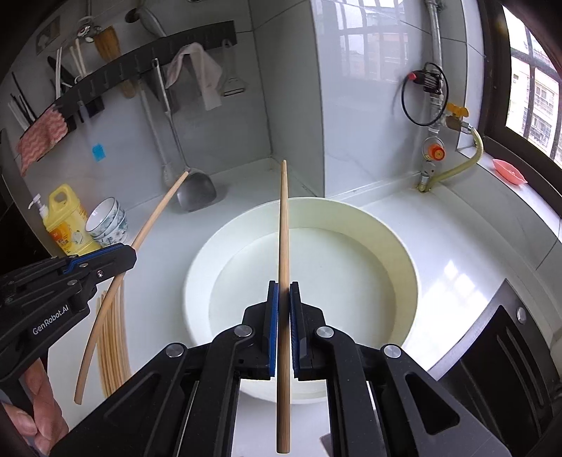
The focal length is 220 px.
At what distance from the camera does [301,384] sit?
0.662 ft

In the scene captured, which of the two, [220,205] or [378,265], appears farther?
[220,205]

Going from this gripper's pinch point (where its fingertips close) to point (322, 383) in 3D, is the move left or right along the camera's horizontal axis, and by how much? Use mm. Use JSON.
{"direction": "right", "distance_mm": 43}

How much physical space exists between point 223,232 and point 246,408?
25.1 cm

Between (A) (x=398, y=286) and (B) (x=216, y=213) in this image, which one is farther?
(B) (x=216, y=213)

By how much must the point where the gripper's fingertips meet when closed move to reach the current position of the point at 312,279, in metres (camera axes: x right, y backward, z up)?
(0.042, -0.172, -0.020)

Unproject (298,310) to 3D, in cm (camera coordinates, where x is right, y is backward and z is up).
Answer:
(0.7, -8.9, -3.0)

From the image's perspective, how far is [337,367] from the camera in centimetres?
5.6

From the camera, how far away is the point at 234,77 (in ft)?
1.179

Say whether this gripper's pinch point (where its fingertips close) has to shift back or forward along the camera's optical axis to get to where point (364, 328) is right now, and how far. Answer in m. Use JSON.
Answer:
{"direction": "forward", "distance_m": 0.111}

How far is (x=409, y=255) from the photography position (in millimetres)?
238

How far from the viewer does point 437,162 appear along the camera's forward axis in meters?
0.367

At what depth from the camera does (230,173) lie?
56.2 centimetres

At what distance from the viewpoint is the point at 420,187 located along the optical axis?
44.0cm

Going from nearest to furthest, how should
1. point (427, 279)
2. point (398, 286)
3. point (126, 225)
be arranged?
point (398, 286) < point (427, 279) < point (126, 225)

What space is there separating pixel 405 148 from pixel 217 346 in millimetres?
503

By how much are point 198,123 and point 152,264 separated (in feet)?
1.144

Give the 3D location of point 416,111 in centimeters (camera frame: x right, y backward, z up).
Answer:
(28.3, -33.2, 27.0)

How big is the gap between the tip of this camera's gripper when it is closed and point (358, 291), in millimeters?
186

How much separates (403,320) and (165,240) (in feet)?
1.559

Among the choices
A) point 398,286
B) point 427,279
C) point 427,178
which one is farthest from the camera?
point 427,178

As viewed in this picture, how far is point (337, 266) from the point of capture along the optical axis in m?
0.312

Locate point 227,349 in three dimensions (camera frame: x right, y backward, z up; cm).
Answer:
(-1.8, -6.3, -3.6)

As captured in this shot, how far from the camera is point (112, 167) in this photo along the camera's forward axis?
0.408 metres

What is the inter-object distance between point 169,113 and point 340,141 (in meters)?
0.350

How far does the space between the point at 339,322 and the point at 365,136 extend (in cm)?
31.6

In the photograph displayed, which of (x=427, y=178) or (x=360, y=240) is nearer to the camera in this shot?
(x=360, y=240)
